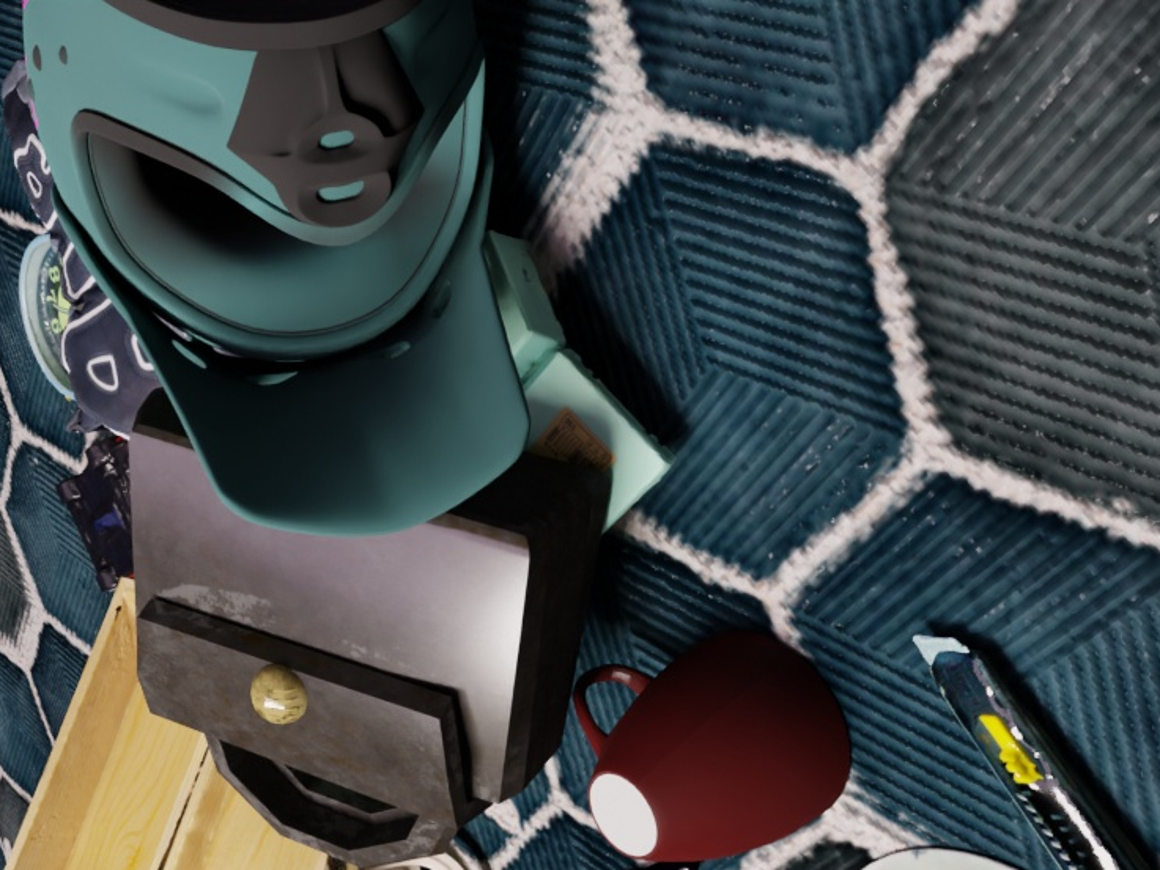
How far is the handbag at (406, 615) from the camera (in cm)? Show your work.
Edges: (135, 630), (582, 630)
Actual span ≈ 19.1 cm
Apparent span = 582 - 135 = 447 px
Focal length ≈ 1440 px
Depth = focal length · actual span / apparent span = 1440 · 19.1 / 447 = 61.5 cm
